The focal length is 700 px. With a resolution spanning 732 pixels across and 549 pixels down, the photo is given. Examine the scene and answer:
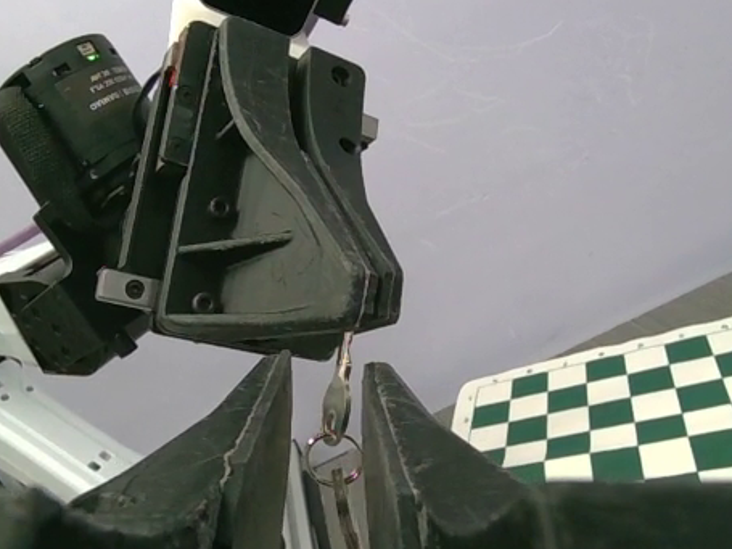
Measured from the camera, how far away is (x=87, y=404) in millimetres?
740

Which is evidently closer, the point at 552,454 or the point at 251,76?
the point at 251,76

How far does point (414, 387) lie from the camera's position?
804 mm

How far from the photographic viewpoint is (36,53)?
648 mm

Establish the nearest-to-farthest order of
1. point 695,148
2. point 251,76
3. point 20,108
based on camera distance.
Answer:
point 251,76, point 20,108, point 695,148

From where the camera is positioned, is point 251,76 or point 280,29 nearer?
point 251,76

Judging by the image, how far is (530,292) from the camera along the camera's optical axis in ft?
2.62

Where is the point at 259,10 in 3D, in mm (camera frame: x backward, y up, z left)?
(-252, 95, 39)

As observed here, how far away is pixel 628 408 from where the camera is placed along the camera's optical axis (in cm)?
60.8

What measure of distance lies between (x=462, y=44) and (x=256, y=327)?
598 millimetres

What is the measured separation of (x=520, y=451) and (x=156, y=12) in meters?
0.53

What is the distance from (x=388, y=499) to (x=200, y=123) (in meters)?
0.16

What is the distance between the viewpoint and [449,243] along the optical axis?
764mm

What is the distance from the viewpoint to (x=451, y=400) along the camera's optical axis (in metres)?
0.82

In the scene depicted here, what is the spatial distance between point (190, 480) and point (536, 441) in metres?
0.57

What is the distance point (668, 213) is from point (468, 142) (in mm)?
252

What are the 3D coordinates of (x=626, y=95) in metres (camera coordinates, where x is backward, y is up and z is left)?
(-0.755, 0.189, -0.275)

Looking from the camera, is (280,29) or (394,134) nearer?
(280,29)

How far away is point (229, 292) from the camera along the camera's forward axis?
0.657ft

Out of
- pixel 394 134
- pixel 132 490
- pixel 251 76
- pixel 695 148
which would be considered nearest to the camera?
pixel 132 490

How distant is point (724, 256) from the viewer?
32.73 inches

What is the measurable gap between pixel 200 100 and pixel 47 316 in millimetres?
163

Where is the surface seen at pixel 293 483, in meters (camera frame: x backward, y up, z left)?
(-0.717, -0.218, 0.076)
